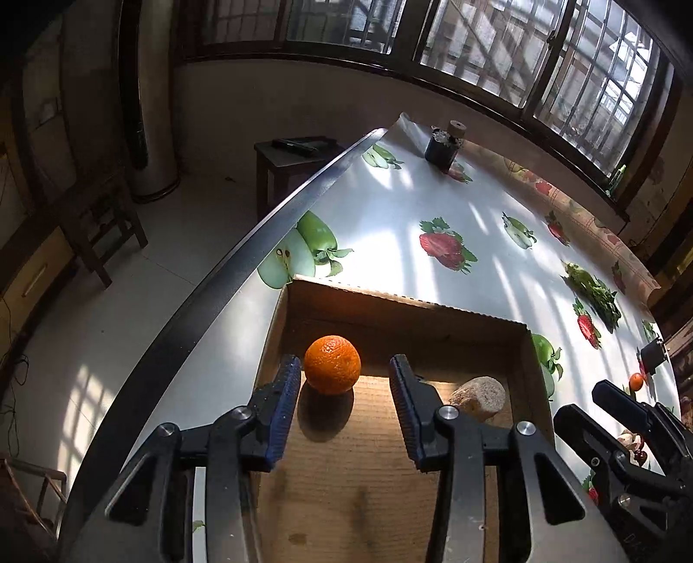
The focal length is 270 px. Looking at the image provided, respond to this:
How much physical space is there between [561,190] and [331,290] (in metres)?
1.276

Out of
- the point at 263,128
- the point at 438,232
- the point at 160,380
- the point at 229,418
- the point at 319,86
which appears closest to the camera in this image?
the point at 229,418

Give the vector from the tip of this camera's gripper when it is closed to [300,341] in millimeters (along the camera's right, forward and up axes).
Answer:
(-30, 44, 2)

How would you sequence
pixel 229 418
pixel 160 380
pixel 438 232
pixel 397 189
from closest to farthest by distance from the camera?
pixel 229 418 < pixel 160 380 < pixel 438 232 < pixel 397 189

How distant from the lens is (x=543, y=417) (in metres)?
0.143

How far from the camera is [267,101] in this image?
1009 mm

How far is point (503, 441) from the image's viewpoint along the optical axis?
0.206 feet

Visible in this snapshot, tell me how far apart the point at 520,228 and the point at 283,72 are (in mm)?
1174

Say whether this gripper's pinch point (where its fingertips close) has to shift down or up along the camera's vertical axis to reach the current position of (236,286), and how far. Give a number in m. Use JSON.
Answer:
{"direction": "up", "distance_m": 0.039}

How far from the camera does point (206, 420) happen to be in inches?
4.91

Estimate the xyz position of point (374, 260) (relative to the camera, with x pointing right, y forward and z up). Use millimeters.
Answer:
(27, 247, 29)

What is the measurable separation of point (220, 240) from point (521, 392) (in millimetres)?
1313

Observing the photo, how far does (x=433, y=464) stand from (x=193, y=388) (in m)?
0.130

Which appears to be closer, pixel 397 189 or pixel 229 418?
pixel 229 418

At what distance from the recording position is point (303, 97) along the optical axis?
960 millimetres

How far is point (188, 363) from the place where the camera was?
0.130 metres

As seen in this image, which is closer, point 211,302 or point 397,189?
point 211,302

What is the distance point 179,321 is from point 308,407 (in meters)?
0.110

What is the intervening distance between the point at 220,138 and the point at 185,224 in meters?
0.539

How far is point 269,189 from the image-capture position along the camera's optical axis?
1.091 m

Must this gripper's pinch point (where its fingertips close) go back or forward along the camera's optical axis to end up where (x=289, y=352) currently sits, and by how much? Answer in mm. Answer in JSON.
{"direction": "forward", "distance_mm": 38}

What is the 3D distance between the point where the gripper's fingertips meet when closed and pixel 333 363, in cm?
1.0

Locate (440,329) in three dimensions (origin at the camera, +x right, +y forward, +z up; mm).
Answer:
(70, 188, -28)

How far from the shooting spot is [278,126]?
3.621ft

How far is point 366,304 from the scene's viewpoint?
174 mm

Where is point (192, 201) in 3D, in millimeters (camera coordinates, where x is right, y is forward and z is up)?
(-902, 1326, 534)
